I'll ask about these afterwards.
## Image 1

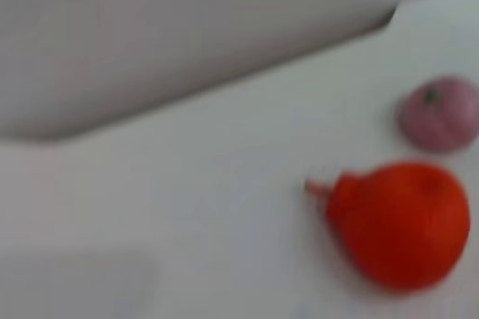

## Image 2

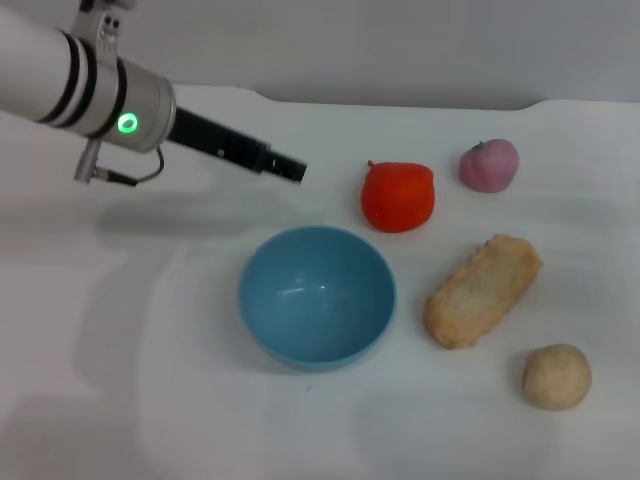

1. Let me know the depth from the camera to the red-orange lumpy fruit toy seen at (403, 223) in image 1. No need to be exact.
324 millimetres
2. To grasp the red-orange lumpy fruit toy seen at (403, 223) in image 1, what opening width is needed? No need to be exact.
87 millimetres
